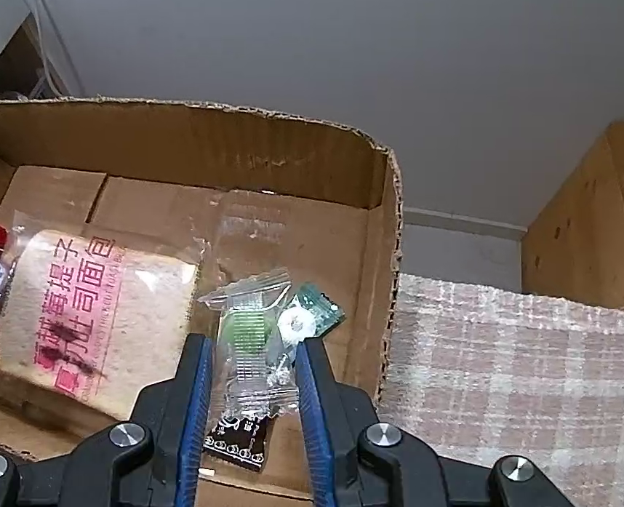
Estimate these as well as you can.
Query: How much farther into the scene does pixel (506, 303) lie than pixel (382, 427)?
Result: 5.8 inches
Query: How much farther into the scene does pixel (97, 29) lie than pixel (331, 345)?
Result: 15.0 inches
Query: How much farther into the scene does pixel (16, 383) lie than pixel (370, 469)?
Result: 4.4 inches
Query: Pixel (9, 384) is how far from the camera?
Result: 7.6 inches
